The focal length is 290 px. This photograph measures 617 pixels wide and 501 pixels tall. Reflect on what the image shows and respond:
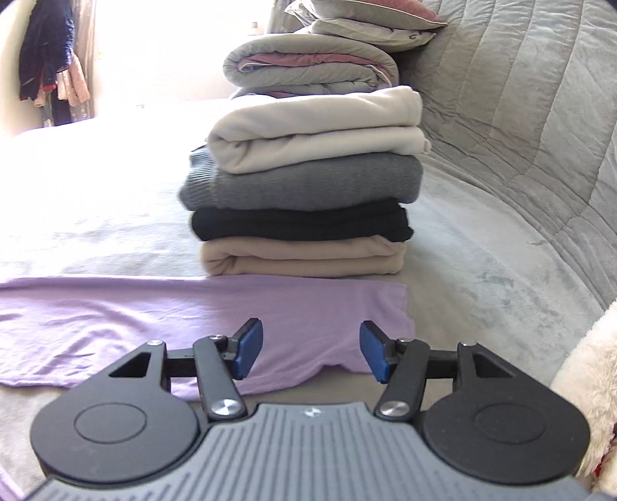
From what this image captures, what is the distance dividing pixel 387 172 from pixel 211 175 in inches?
5.48

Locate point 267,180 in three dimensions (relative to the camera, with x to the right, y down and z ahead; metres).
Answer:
(-0.032, -0.056, 0.208)

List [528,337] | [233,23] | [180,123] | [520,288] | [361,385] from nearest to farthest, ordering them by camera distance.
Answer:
[361,385] < [528,337] < [520,288] < [180,123] < [233,23]

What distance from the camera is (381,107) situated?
0.20 m

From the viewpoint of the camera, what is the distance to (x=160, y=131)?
671 mm

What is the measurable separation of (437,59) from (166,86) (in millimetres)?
2097

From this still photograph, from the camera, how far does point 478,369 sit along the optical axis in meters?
0.07

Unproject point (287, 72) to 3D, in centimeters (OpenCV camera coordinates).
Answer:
(-6.2, -50.7, 67.4)

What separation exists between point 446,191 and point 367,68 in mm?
525

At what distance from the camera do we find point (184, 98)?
1906mm

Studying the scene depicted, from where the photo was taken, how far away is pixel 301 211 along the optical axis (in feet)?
0.74

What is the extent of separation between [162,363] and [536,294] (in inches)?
13.27

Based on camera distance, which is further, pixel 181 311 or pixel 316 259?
pixel 316 259

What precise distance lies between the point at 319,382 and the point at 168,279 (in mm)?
160

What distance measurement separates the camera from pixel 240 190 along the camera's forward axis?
0.21 metres

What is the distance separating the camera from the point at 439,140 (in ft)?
1.96

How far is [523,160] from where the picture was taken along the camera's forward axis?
0.40 metres

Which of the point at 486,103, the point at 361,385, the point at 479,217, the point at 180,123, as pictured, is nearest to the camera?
the point at 361,385

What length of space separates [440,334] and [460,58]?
717mm

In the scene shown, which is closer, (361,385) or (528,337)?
(361,385)

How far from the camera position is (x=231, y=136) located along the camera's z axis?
0.630ft

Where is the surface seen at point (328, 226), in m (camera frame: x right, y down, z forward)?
(0.014, -0.024, 0.230)

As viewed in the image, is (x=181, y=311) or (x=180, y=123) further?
(x=180, y=123)
